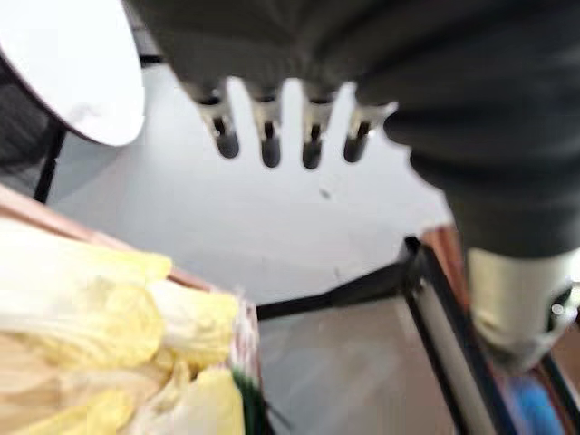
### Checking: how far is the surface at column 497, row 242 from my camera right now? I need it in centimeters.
about 7.2 cm

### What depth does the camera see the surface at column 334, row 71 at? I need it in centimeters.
about 6.6 cm

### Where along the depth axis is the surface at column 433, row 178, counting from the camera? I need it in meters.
about 0.069 m

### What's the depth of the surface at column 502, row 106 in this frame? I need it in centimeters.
about 4.8 cm

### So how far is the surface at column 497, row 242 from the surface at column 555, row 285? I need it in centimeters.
about 2.3 cm

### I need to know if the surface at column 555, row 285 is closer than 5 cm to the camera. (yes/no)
no

